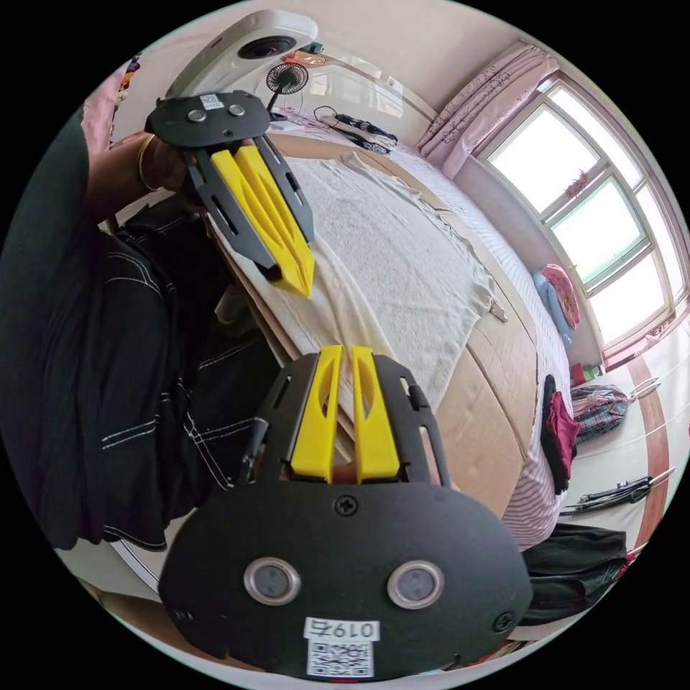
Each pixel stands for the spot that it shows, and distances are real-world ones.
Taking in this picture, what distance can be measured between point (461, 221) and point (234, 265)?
105.0 centimetres

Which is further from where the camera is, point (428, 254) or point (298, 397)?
point (428, 254)

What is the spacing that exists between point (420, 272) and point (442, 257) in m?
0.146

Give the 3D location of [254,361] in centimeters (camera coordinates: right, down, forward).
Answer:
(-9.7, 1.1, 20.0)

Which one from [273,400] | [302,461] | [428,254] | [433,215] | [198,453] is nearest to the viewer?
[302,461]

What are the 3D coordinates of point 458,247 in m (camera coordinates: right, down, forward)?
(0.355, -0.325, 0.534)

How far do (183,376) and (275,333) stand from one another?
113mm

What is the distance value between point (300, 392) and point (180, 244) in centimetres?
34.1

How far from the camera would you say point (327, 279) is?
0.233 meters

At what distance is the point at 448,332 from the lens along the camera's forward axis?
309 millimetres

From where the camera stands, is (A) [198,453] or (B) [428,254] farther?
(B) [428,254]

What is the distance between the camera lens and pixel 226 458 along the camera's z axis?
0.557 feet

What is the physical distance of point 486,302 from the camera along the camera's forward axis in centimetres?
40.1

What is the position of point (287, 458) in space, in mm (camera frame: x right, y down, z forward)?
(-19, 36, 60)

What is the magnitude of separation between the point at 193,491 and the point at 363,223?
473 millimetres

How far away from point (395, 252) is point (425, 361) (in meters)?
0.208

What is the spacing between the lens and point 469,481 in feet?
0.760

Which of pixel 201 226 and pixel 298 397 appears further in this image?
pixel 201 226

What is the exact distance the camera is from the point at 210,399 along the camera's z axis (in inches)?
6.65

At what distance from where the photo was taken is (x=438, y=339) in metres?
0.290

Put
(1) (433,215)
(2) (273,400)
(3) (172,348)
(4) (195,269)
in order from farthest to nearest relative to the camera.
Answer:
1. (1) (433,215)
2. (4) (195,269)
3. (3) (172,348)
4. (2) (273,400)

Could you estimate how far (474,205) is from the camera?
1447mm

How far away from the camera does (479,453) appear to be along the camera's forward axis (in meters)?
0.258
